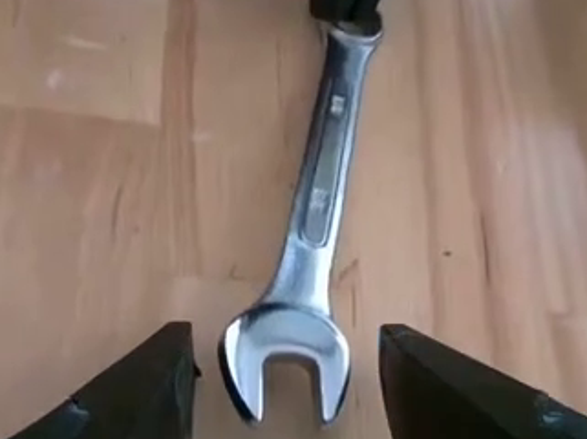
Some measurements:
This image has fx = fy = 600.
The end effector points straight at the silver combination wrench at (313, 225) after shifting 0.3 inches right and 0.7 inches up.
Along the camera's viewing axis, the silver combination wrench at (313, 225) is 4.8 inches out.
